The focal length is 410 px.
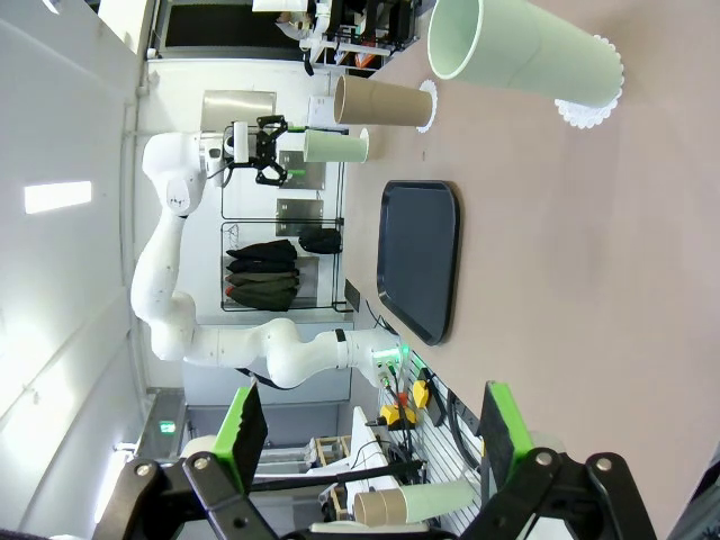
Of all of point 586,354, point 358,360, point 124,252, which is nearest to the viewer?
point 586,354

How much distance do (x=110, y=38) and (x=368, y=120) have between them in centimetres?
366.7

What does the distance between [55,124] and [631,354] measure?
323.6 cm

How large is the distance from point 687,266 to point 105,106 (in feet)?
13.569

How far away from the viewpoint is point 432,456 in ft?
3.197

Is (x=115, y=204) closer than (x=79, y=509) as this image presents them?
No

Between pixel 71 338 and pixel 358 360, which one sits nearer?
pixel 358 360

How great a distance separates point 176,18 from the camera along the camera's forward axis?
12.092ft

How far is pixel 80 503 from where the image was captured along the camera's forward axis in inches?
88.90

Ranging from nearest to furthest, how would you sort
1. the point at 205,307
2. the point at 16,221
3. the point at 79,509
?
the point at 16,221
the point at 79,509
the point at 205,307

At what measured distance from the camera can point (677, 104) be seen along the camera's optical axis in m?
0.221

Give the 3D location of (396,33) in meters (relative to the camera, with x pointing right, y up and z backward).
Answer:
(0.262, 1.865, -2.663)

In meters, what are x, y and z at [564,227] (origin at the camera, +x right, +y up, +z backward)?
(0.203, 0.053, -0.370)

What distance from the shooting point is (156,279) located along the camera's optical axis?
869 mm

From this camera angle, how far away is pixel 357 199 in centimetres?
112.9

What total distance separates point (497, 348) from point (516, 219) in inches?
6.34

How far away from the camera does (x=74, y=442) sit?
95.14 inches

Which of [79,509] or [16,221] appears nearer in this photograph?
[16,221]

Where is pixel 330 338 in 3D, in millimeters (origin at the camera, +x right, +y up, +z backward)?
(-90, -164, -1147)

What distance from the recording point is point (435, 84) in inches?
24.75

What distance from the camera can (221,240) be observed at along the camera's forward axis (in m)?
4.391

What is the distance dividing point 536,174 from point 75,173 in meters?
3.390

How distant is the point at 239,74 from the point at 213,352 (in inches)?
159.54
